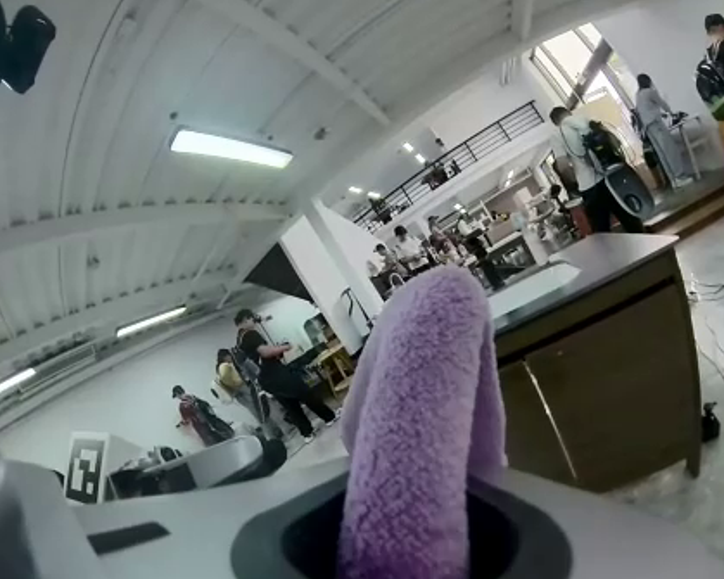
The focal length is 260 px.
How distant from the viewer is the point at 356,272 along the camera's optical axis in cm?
361.5

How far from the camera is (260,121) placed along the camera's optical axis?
2.24 meters

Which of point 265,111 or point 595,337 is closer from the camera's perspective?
point 595,337

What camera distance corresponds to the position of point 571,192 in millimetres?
2421

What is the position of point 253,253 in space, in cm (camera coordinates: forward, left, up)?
(436.8, 183.0, 62.6)

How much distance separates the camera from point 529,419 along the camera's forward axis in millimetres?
495

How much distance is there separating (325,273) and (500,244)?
2.90 metres

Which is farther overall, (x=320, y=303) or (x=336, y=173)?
(x=320, y=303)

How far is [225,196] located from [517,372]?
11.172 ft

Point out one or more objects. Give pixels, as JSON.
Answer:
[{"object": "purple cloth", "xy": [413, 436]}]

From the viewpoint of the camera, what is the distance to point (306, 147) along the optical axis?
9.806 feet

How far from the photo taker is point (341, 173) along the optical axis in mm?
3432

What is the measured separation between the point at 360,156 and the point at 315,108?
925 mm

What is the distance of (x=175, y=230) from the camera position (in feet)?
9.36

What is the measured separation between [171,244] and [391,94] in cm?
314.7

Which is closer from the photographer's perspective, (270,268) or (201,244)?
(201,244)

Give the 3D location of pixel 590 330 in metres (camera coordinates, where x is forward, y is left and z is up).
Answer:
(0.406, -0.462, -0.073)

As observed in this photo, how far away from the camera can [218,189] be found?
108.89 inches
